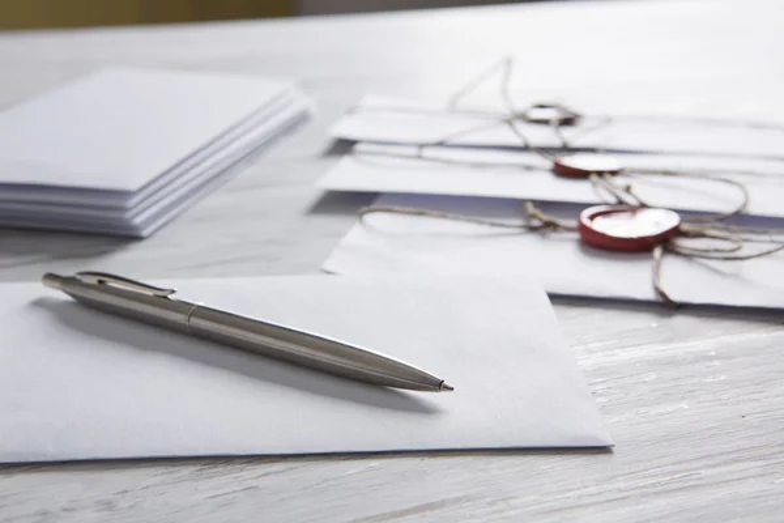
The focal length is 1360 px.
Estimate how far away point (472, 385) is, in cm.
40.6
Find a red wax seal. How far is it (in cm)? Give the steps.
Pixel: (626, 226)
Opposite edges: (578, 228), (680, 224)
Size in the image = √((680 − 578)² + (228 − 224)²) = 102 px
Physical size ≈ 3.7 cm
Distance = focal length × physical size / size in the image = 1360 × 3.7 / 102 = 49.3 cm
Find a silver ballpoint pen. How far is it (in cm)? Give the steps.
Pixel: (239, 331)
Opposite edges: (43, 276), (451, 390)
Size in the image = √((451 − 43)² + (390 − 276)²) = 424 px
Physical size ≈ 13.2 cm
Distance = focal length × physical size / size in the image = 1360 × 13.2 / 424 = 42.3 cm
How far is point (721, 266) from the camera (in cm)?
47.5
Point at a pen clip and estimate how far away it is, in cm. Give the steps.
Pixel: (123, 283)
Opposite edges: (73, 275), (175, 292)
Size in the image = √((175 − 73)² + (292 − 275)²) = 103 px
Physical size ≈ 3.5 cm
Distance = focal length × physical size / size in the image = 1360 × 3.5 / 103 = 46.2 cm
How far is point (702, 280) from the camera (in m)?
0.465
